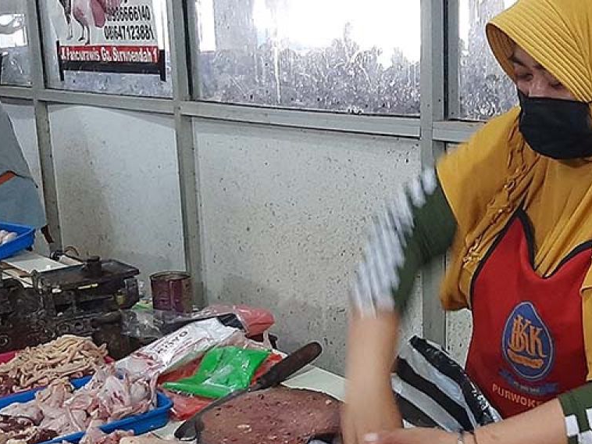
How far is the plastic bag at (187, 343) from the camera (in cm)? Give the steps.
Edges: (115, 365), (243, 333)
True size across the line of sight ≈ 33.3 cm
Size in the image = sqrt((243 - 115)^2 + (365 - 333)^2) = 132 px
Focal length ≈ 970 px
Depth = focal length * true size / size in the image = 970 * 33.3 / 132 = 244.7 cm
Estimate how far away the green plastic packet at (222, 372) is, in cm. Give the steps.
Edges: (165, 389), (269, 350)
True size across the line of sight ≈ 27.3 cm
Size in the image = sqrt((269 - 165)^2 + (389 - 350)^2) = 111 px
Depth = focal length * true size / size in the image = 970 * 27.3 / 111 = 238.6 cm
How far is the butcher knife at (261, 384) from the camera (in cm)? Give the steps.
Edges: (176, 437), (321, 345)
True size across the line of sight ≈ 40.7 cm
Size in the image = sqrt((321 - 176)^2 + (437 - 345)^2) = 172 px
Depth = focal length * true size / size in the image = 970 * 40.7 / 172 = 229.5 cm
